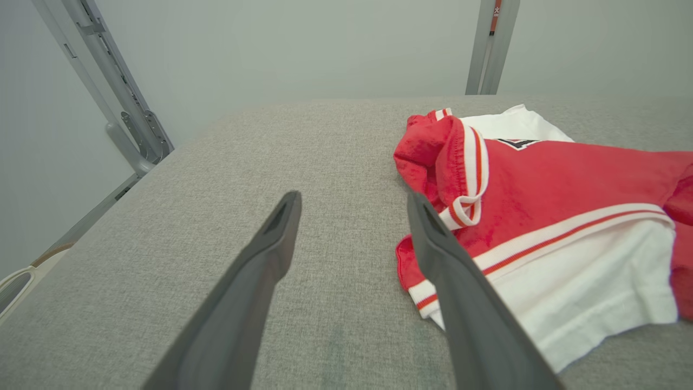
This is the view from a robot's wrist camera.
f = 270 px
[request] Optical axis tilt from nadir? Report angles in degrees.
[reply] 45
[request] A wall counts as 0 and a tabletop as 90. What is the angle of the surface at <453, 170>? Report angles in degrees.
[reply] 46
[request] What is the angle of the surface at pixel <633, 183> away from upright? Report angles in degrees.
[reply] 83
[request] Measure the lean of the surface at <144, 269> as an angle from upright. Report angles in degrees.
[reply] 90
